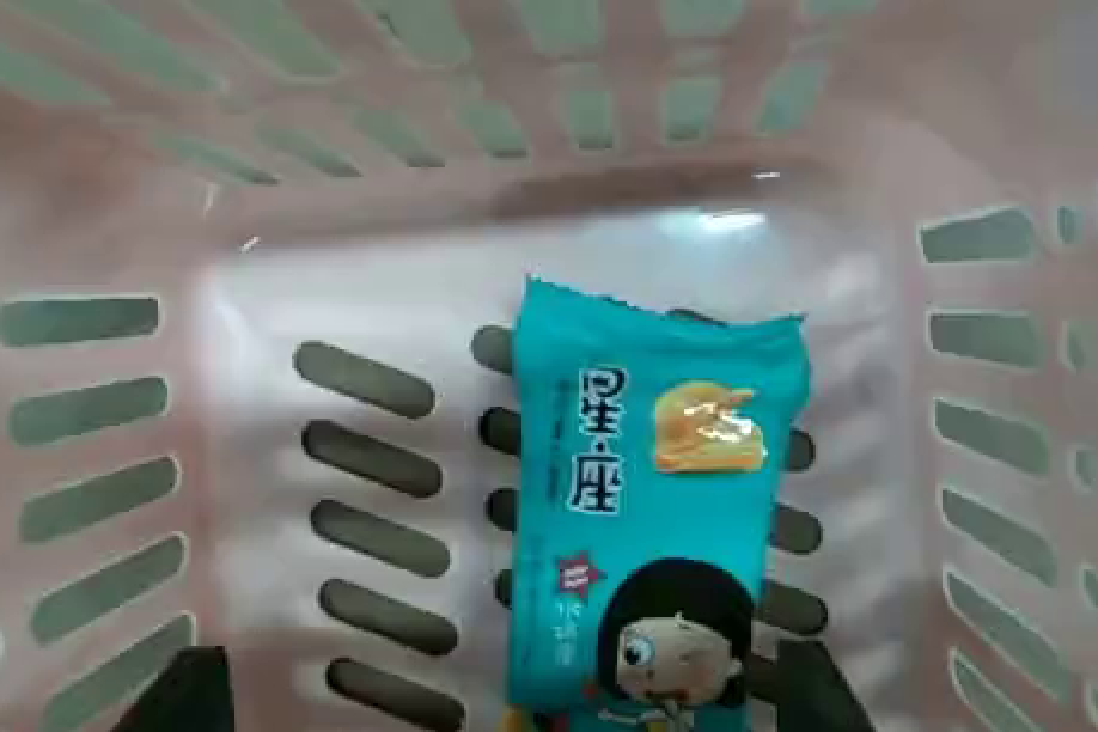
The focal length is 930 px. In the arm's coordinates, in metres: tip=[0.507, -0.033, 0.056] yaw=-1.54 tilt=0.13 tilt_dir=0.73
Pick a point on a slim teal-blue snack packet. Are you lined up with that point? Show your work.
Slim teal-blue snack packet: at (642, 594)
Spot straight below the gripper: (523, 618)
Error right in the image ~ 0.022 m
Error up in the image ~ 0.005 m
Image right, in the arm's axes = (cos(yaw), sin(yaw)) = (cos(-1.54), sin(-1.54)) = (0.031, -1.000)
Image up, in the arm's axes = (-sin(yaw), cos(yaw)) = (1.000, 0.031)
Move = error right * image right + error up * image up = 0.022 * (0.031, -1.000) + 0.005 * (1.000, 0.031) = (0.006, -0.022) m
New position = tip + move = (0.507, -0.033) + (0.006, -0.022) = (0.513, -0.055) m
Distance to move = sqrt(0.006**2 + (-0.022)**2) = 0.023 m
Lined up (within 0.02 m)? 0.023 >= 0.02, so no
